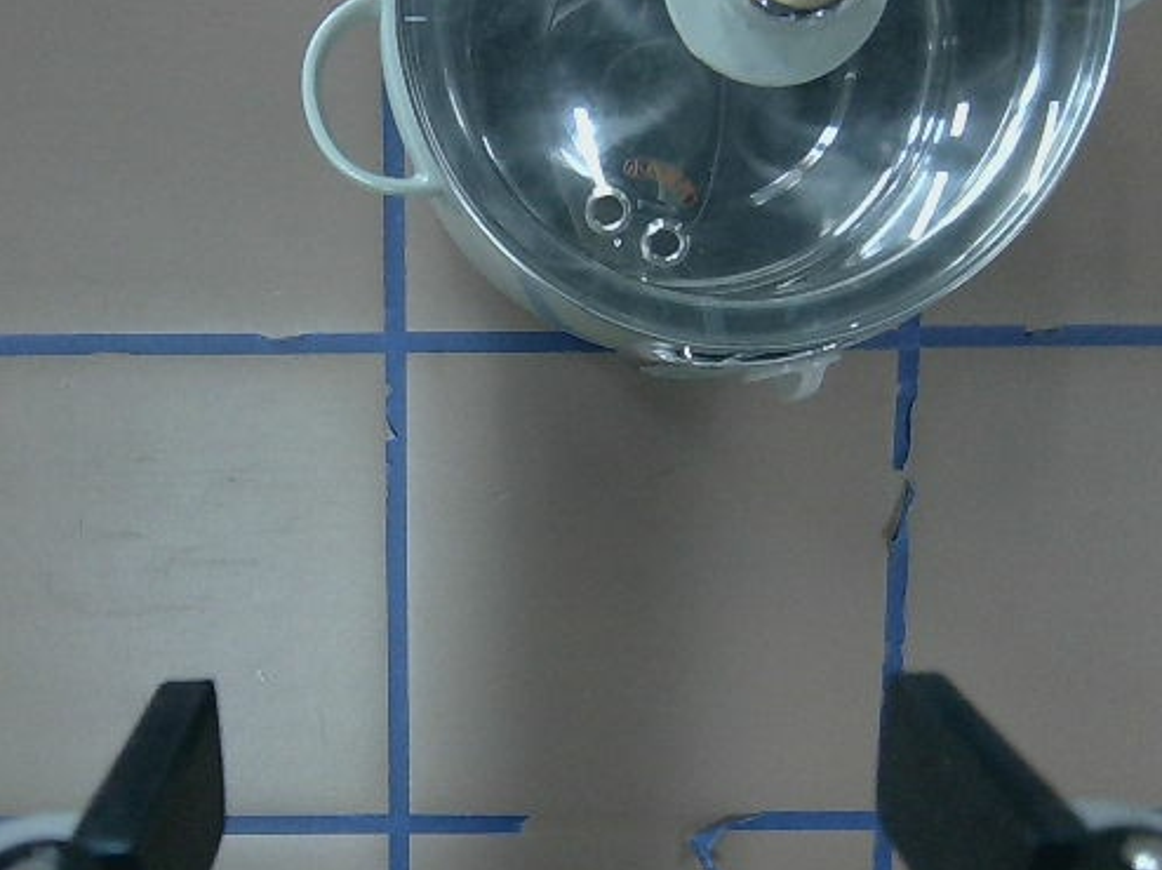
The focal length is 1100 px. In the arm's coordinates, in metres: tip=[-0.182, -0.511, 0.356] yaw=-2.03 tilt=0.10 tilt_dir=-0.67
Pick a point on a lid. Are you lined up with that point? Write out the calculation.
Lid: at (749, 114)
Where the gripper would land: (494, 443)
Gap right in the image ≈ 0.106 m
Gap up in the image ≈ 0.140 m
Image right, in the arm's axes = (cos(yaw), sin(yaw)) = (cos(-2.03), sin(-2.03)) = (-0.443, -0.896)
Image up, in the arm's axes = (-sin(yaw), cos(yaw)) = (0.896, -0.443)
Move = gap right · image right + gap up · image up = 0.106 · (-0.443, -0.896) + 0.140 · (0.896, -0.443) = (0.078, -0.157) m
New position = tip + move = (-0.182, -0.511) + (0.078, -0.157) = (-0.104, -0.668) m
Length of the move = √(0.078² + (-0.157)²) = 0.175 m
Lined up (within 0.02 m)? 0.175 ≥ 0.02, so no
